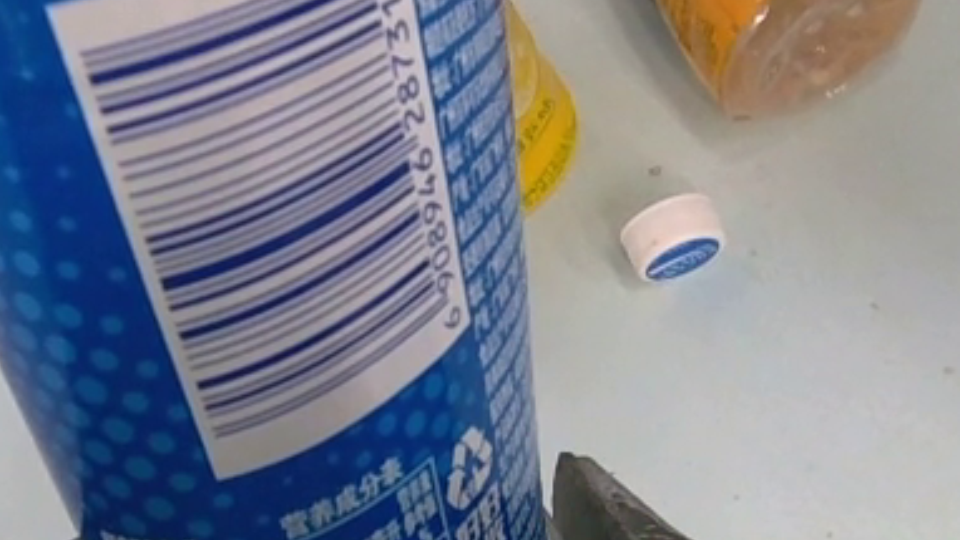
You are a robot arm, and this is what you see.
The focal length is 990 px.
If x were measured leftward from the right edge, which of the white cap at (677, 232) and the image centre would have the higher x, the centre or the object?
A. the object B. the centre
B.
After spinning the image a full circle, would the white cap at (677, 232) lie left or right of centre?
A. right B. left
A.
